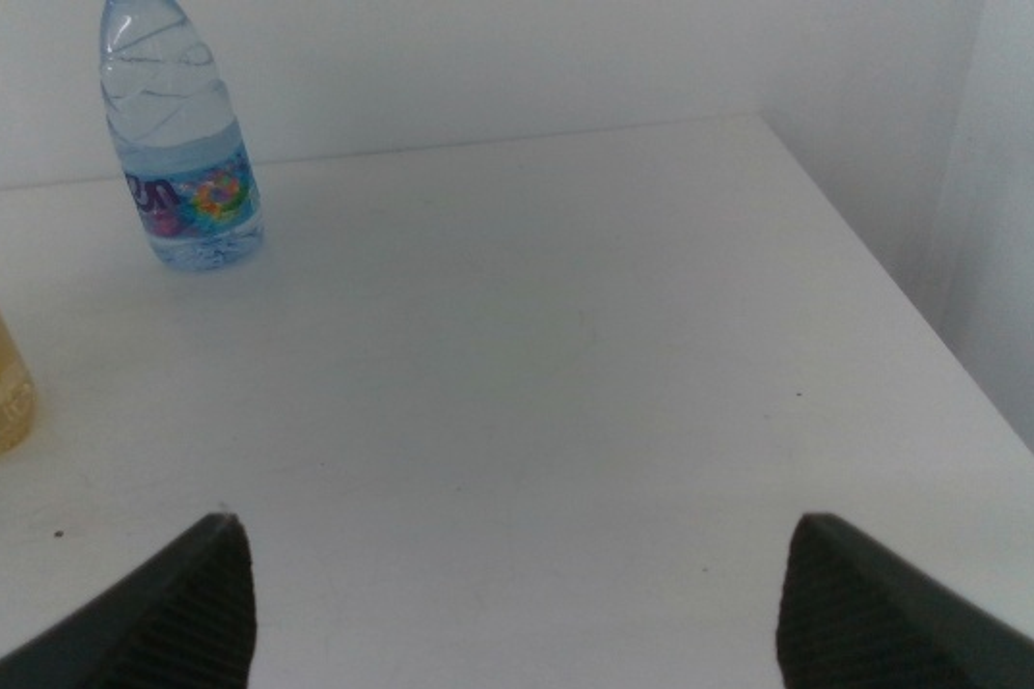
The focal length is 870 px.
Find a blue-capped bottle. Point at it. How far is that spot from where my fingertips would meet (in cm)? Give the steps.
Where the fingertips would meet: pixel (511, 587), depth ≈ 11.9 cm
Blue-capped bottle: pixel (172, 122), depth ≈ 44.9 cm
Forward = object depth - fingertip depth = 44.9 - 11.9 = 33.0 cm
Right of the fingertips ≈ -15.4 cm
Down from the fingertips ≈ -15.0 cm
Straight-line distance = √(forward² + right² + down²) = √(33.0² + (-15.4)² + (-15.0)²) = 39.4 cm
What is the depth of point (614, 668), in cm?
26.5
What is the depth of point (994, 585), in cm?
27.7
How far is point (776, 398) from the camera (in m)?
0.363
